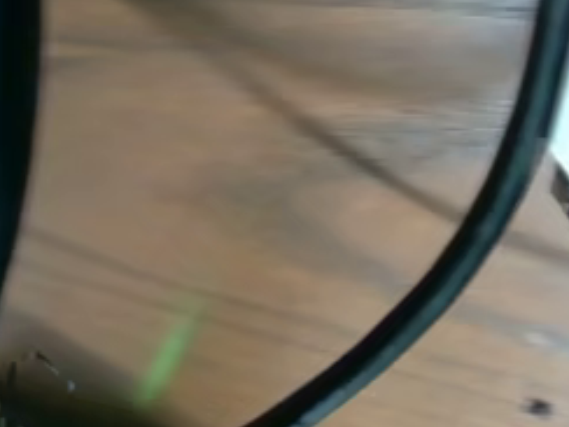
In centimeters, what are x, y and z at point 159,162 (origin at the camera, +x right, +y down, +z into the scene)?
(-2.4, -1.0, 14.4)

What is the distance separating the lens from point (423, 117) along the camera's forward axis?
10.5 cm

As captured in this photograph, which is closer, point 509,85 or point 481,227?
point 509,85

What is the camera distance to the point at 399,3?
0.091 metres

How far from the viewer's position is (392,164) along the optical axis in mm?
115

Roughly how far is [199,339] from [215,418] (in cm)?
6.1

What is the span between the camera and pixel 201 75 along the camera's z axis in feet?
0.389

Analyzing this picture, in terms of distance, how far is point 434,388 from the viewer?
0.170 meters

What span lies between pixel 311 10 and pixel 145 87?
0.041 meters

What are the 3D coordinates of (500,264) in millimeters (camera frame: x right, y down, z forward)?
(35, 8, 124)

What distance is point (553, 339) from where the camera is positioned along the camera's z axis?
0.135m

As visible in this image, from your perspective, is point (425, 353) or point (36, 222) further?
point (36, 222)

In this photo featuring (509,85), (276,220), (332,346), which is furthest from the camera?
(332,346)

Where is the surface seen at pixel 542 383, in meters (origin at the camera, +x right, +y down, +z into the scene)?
(0.049, 0.032, 0.149)

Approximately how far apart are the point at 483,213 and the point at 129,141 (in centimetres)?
6.8

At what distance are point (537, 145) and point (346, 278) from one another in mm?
59

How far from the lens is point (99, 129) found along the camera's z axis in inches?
5.70

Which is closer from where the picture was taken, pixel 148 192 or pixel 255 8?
pixel 255 8

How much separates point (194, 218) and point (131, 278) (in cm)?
4.8

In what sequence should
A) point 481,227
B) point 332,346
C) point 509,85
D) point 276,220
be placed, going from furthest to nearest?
point 332,346 → point 276,220 → point 481,227 → point 509,85

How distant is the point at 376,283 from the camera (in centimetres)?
14.6

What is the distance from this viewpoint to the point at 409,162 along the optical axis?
0.113 m

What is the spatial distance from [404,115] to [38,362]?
244 millimetres
